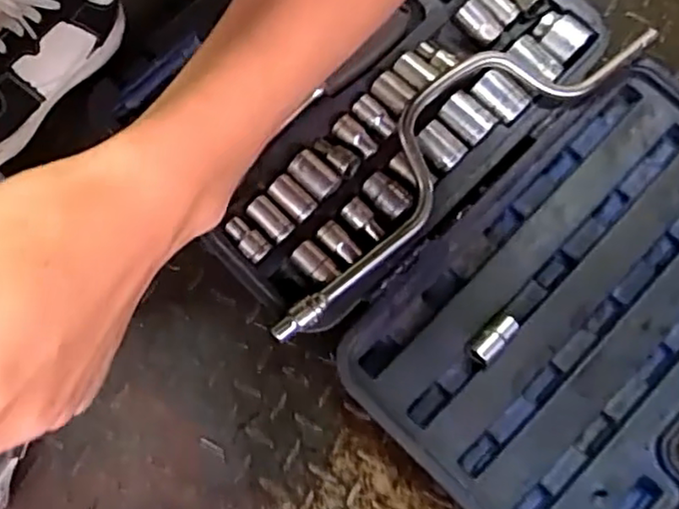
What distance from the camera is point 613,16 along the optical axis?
63.9cm

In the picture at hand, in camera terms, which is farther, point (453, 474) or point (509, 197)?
point (509, 197)

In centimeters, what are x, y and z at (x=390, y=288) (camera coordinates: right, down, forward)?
(3.6, 2.5, 51.7)

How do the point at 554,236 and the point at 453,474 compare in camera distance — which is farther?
the point at 554,236

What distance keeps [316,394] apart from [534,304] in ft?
0.60

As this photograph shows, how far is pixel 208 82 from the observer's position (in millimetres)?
246

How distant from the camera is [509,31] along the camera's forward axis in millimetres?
577

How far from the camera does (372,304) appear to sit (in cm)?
51.5

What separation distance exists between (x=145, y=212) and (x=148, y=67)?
14.02 inches

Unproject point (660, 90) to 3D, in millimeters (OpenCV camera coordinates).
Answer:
(260, -136, 587)

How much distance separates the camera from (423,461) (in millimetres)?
498

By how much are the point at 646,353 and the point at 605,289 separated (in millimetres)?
55

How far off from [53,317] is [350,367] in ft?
1.08

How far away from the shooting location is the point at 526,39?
1.881ft

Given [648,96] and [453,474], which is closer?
[453,474]

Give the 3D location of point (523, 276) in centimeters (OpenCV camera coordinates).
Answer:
(14.1, 1.7, 54.8)

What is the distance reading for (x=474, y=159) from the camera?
0.54 m

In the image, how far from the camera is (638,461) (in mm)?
524

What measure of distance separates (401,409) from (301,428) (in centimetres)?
7.9

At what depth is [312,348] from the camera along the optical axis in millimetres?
535

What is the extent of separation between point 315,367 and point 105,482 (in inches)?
7.18
